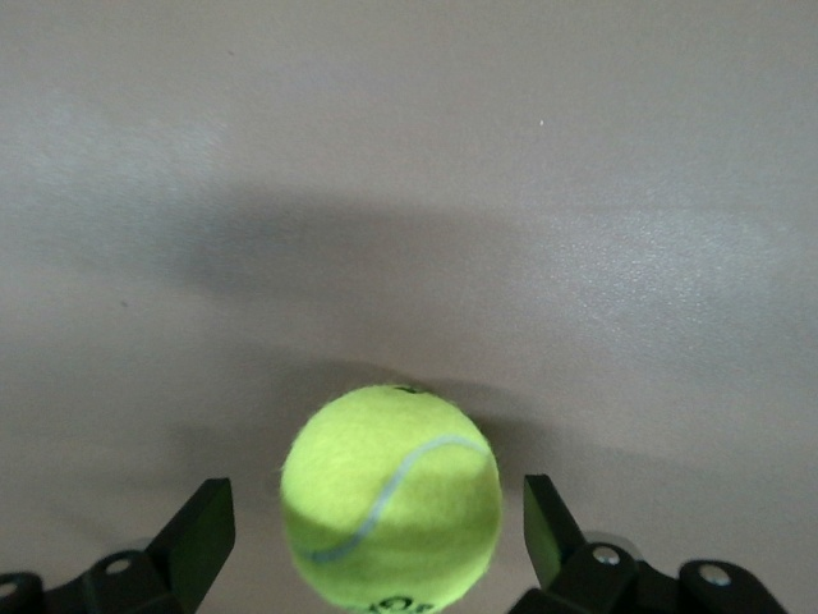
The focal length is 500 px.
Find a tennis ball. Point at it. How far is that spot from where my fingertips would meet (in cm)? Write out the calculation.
Where the fingertips would meet: at (379, 489), depth: about 16.4 cm
Tennis ball: at (393, 498), depth: about 12.6 cm
Ahead = object depth - fingertip depth = 12.6 - 16.4 = -3.8 cm
Right of the fingertips: about 0.6 cm
Down from the fingertips: about -1.1 cm
Straight-line distance = sqrt(ahead^2 + right^2 + down^2) = sqrt((-3.8)^2 + 0.6^2 + (-1.1)^2) = 4.0 cm
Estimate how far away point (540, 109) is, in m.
0.167
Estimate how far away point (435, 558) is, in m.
0.127
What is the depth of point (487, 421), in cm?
17.9
